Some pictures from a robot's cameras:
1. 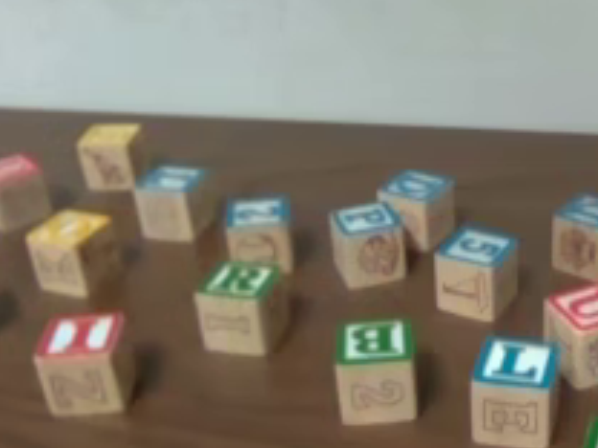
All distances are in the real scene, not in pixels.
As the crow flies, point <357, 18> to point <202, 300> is 27.3 centimetres.
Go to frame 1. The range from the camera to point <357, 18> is 61.9 centimetres.
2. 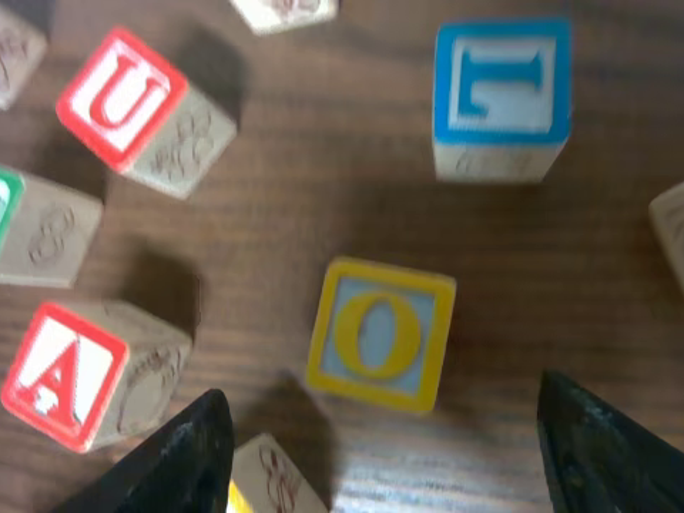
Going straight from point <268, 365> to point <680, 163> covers 12.9 centimetres.
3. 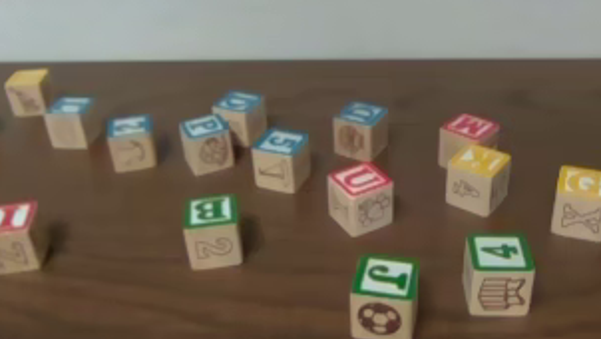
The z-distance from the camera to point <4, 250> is 37.5 centimetres.
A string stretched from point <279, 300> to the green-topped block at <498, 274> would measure 11.6 centimetres.
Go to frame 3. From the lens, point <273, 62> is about 62.4 centimetres away.
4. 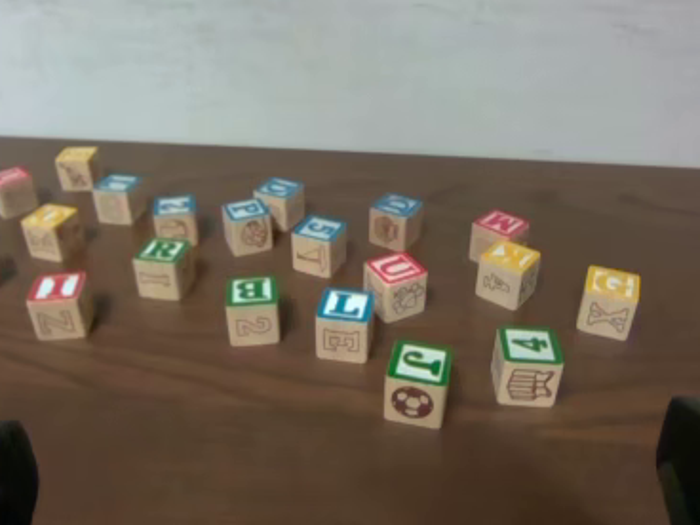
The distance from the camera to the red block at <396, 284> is 38.1 centimetres.
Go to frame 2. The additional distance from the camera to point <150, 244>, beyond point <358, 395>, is 5.2 centimetres.
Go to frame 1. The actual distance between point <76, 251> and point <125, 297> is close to 3.2 centimetres.
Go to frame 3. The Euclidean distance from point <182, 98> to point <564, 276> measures 35.3 centimetres.
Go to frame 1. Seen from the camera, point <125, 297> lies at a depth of 48.2 centimetres.
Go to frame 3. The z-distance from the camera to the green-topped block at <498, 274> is 31.6 centimetres.
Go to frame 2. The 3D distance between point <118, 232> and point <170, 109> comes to 5.4 centimetres.
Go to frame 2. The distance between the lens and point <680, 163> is 11.9 centimetres.
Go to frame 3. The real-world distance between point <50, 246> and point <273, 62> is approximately 29.5 centimetres.
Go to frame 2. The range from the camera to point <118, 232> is 15.7 centimetres.
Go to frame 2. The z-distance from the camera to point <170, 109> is 12.3 centimetres.
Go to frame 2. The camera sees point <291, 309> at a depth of 14.0 centimetres.
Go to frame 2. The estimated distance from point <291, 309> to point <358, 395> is 4.5 centimetres.
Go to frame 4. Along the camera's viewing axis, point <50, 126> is 65.0 centimetres out.
